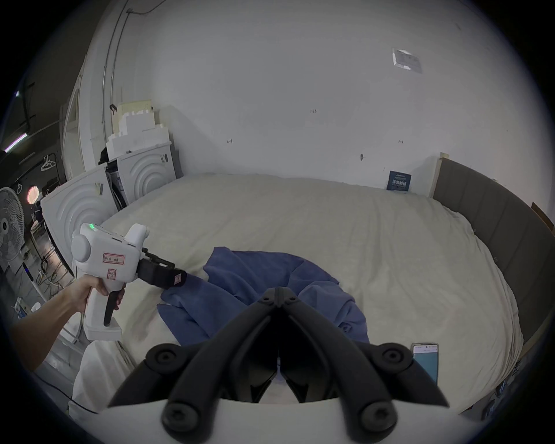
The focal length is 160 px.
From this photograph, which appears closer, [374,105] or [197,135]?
[374,105]

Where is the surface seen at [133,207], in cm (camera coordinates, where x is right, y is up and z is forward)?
(-87.5, 8.8, 74.9)

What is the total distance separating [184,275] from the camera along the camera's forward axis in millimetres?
286

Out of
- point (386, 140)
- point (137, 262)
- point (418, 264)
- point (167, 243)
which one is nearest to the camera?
point (137, 262)

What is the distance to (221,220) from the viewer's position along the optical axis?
589 millimetres

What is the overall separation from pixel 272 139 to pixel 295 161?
232 mm

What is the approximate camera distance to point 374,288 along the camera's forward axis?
1.040 ft

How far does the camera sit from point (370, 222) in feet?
1.82

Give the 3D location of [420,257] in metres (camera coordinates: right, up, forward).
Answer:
(0.440, -0.109, 0.371)

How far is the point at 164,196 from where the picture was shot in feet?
2.82

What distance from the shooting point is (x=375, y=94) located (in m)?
0.71

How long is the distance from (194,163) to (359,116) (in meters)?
1.42

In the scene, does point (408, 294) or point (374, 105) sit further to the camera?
point (374, 105)

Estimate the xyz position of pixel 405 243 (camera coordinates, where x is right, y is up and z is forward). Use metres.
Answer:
(0.424, -0.070, 0.432)

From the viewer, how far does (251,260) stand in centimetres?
40.8

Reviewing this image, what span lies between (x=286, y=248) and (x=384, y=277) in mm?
273

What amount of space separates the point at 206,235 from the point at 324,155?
904mm

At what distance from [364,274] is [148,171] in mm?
1527

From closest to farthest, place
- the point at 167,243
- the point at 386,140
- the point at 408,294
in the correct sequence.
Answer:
1. the point at 408,294
2. the point at 167,243
3. the point at 386,140

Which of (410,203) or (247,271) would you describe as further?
(410,203)

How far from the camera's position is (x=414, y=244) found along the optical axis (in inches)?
16.54

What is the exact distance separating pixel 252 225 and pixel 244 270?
0.20 metres

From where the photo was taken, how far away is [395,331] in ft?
0.73
